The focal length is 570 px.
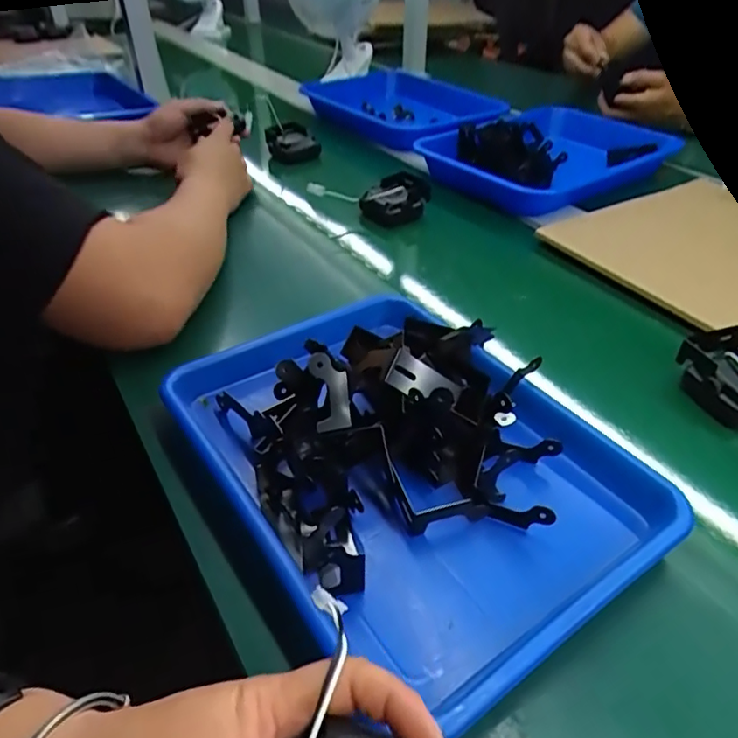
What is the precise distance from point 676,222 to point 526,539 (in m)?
0.528

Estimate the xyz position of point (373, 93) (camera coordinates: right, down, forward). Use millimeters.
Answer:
(10, -560, 1166)

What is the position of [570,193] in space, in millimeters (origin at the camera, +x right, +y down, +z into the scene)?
(266, -232, 756)

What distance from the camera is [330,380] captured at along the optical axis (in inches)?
14.73

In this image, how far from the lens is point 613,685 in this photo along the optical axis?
309 mm

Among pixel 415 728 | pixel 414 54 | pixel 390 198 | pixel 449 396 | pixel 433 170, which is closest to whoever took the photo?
pixel 415 728

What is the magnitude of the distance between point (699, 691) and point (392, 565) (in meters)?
0.179

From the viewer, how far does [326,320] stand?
0.532 meters

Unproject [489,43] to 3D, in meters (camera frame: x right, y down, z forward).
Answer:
(0.529, -1.434, 2.519)

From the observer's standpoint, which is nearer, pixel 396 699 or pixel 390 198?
pixel 396 699

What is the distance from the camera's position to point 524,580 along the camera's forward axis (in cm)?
34.8

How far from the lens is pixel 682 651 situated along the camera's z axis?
1.065 feet

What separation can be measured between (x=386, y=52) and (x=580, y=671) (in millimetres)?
1323

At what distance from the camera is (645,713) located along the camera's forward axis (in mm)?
299

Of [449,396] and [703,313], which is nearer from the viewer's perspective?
[449,396]

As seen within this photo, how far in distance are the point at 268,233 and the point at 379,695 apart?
2.204 ft

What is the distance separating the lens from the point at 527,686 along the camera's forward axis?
1.006 feet

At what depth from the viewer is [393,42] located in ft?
4.251

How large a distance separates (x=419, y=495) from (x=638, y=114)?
0.907 metres

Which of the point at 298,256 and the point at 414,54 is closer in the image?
the point at 298,256

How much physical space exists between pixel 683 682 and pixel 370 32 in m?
1.265

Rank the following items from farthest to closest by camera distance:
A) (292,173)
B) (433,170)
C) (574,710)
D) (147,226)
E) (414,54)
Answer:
1. (414,54)
2. (292,173)
3. (433,170)
4. (147,226)
5. (574,710)

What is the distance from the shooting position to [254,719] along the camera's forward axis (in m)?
0.208
